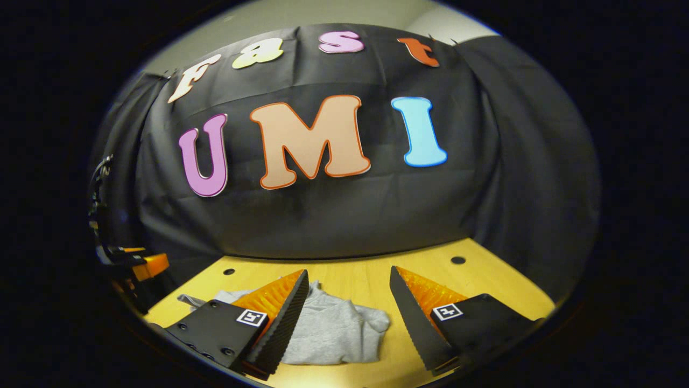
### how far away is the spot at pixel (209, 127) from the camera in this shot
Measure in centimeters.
41.4 cm, roughly.

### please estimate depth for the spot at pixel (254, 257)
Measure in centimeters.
That's 64.8 cm.

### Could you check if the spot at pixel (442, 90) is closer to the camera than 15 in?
No.

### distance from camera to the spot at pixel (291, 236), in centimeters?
The spot at pixel (291, 236) sits about 54.8 cm away.

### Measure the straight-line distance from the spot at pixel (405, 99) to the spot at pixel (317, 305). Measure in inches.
It's about 30.1 in.

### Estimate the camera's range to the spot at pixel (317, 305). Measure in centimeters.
Roughly 34.0 cm.

